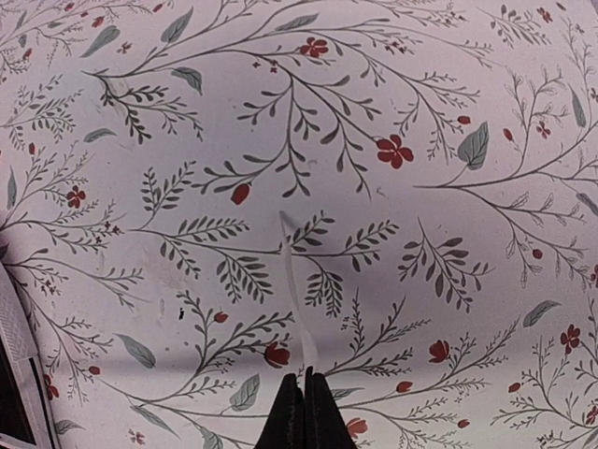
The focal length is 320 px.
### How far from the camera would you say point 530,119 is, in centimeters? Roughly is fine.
16

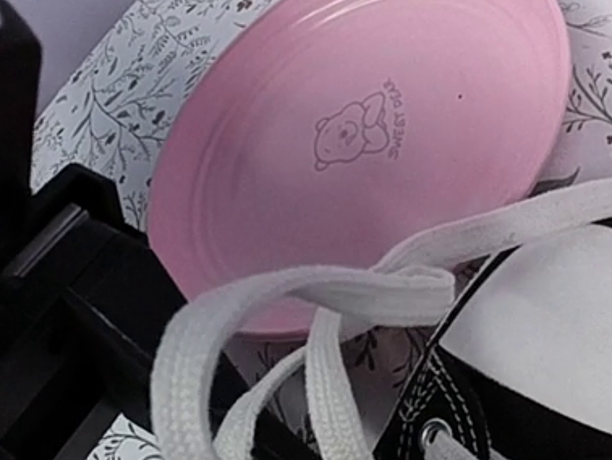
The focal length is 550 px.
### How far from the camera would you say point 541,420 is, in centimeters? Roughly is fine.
11

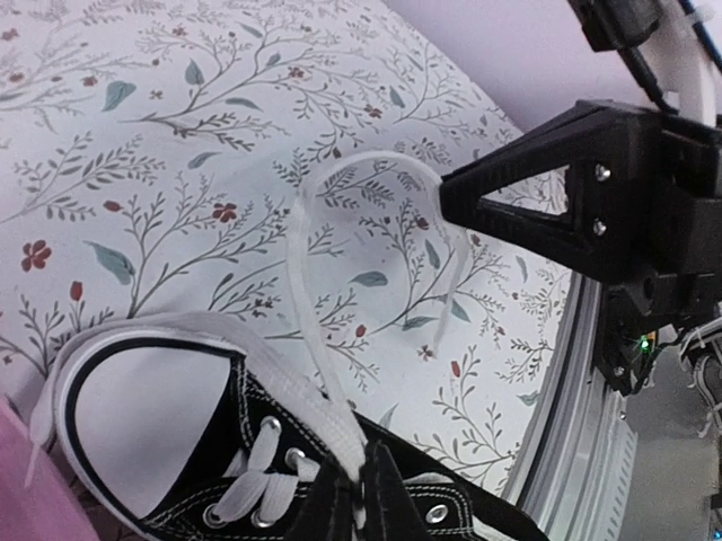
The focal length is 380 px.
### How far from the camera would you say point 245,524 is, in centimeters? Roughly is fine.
11

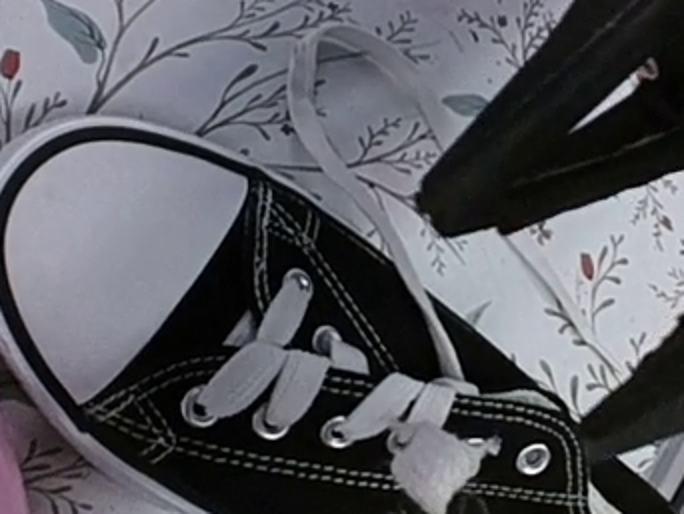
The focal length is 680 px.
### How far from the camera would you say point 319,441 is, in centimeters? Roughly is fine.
16

